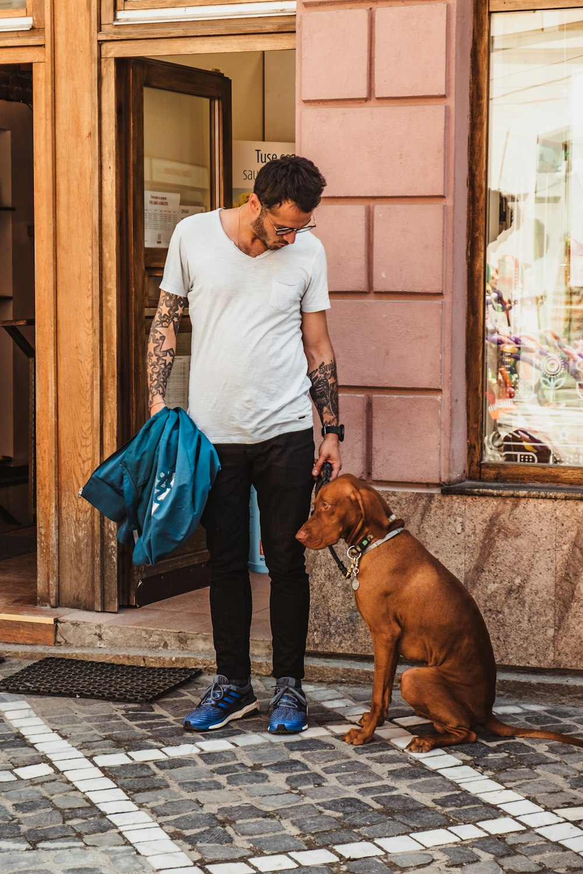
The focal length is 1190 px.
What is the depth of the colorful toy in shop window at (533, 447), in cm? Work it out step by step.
Edge pixels: (503, 457), (560, 459)
Real span ≈ 27.4 cm
Apparent span = √((560 - 503)² + (459 - 457)²) = 57 px
Depth = focal length · real span / apparent span = 1190 · 27.4 / 57 = 572.0 cm
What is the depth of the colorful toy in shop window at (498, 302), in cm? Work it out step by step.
Edge pixels: (495, 269), (495, 329)
Real span ≈ 28.6 cm
Apparent span = 329 - 269 = 60 px
Depth = focal length · real span / apparent span = 1190 · 28.6 / 60 = 567.2 cm
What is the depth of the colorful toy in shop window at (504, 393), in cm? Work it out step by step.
Edge pixels: (490, 369), (495, 420)
Real span ≈ 24.7 cm
Apparent span = √((495 - 490)² + (420 - 369)²) = 51 px
Depth = focal length · real span / apparent span = 1190 · 24.7 / 51 = 576.3 cm
